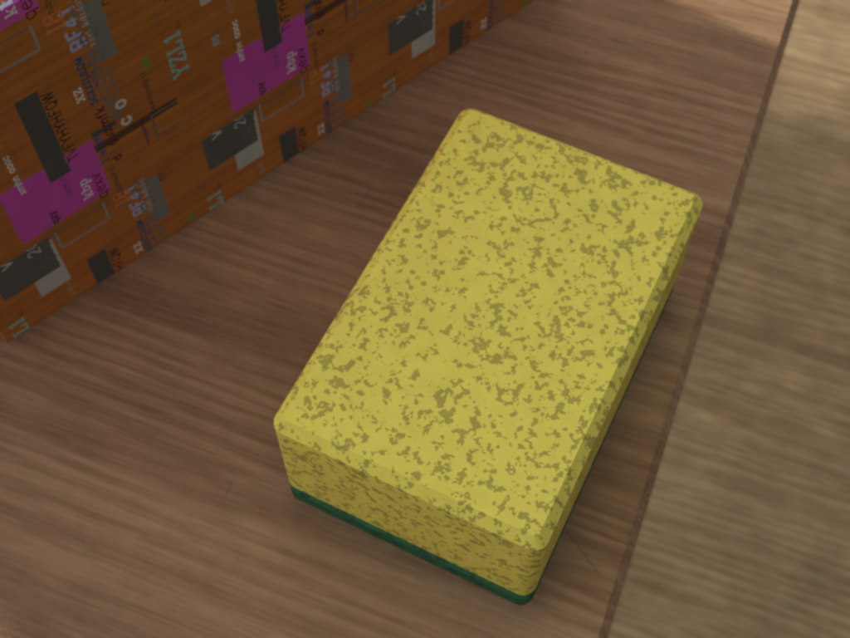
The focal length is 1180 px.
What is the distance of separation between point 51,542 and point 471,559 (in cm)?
9.0

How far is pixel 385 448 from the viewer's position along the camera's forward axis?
0.718 feet

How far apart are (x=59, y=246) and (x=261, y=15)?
67mm

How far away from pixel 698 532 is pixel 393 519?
86.8 centimetres

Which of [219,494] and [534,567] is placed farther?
[219,494]

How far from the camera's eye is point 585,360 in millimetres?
228

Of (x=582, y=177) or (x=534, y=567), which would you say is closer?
(x=534, y=567)

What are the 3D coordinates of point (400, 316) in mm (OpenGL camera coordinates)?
(-5, 1, -233)

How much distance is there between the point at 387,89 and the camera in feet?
1.00

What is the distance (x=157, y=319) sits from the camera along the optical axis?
27.6 centimetres

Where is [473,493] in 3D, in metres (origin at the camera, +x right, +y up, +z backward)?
(0.009, -0.032, -0.214)

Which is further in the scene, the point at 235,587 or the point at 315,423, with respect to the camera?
the point at 235,587

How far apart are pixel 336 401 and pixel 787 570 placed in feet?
2.95

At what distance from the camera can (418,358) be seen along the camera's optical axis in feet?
0.75

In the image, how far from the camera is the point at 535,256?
240mm

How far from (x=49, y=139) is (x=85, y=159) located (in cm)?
1.2

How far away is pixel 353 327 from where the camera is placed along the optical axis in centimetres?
23.1

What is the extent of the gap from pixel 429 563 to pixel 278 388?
0.05 meters

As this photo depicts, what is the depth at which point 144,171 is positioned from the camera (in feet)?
0.86

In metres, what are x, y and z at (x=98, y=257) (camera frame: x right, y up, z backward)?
(-0.076, 0.014, -0.273)

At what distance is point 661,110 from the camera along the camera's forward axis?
1.005 ft
